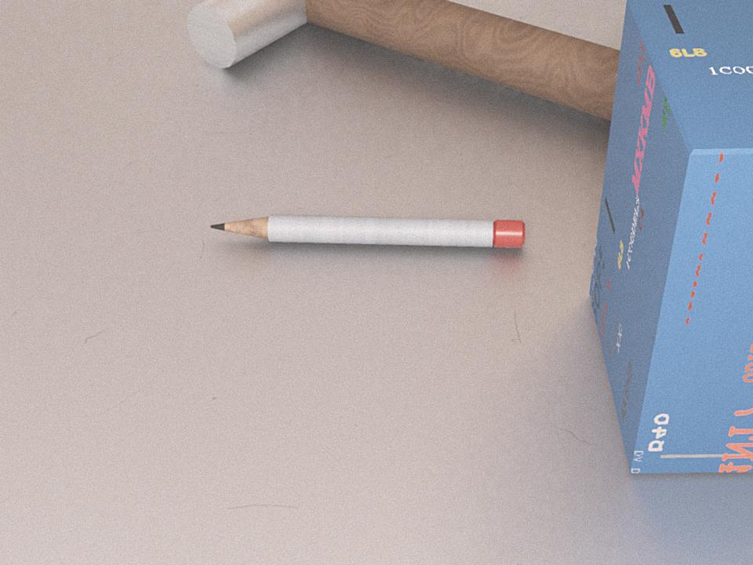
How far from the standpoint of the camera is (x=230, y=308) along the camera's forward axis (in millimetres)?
315

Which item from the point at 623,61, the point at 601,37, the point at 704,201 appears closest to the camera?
the point at 704,201

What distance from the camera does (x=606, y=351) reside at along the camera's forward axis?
0.289 metres

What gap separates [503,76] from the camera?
1.310ft

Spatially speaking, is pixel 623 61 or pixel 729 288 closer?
pixel 729 288

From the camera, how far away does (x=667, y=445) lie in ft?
0.836

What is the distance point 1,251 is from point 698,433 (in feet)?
0.724

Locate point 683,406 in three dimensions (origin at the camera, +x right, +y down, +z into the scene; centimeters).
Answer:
(7.1, 2.9, 24.6)

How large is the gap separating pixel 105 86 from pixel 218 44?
0.158 feet

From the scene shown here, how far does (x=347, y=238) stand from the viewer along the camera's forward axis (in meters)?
0.333

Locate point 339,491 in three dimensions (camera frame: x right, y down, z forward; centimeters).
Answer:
(-0.9, 5.1, 26.1)

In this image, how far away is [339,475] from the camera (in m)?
0.264

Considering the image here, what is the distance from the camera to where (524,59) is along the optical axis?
39.0cm

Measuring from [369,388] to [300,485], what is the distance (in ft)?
0.123

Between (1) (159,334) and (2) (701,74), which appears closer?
(2) (701,74)

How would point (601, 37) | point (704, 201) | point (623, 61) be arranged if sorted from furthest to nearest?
point (601, 37) → point (623, 61) → point (704, 201)

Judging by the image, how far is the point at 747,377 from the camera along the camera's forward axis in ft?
0.788

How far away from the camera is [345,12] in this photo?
43.2cm

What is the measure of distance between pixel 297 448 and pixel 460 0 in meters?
0.270

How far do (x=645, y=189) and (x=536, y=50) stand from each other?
0.531 ft

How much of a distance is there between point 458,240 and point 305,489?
10.3 cm

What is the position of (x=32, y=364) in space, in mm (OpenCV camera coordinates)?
(-97, 23, 299)

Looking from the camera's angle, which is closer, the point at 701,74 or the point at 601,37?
the point at 701,74
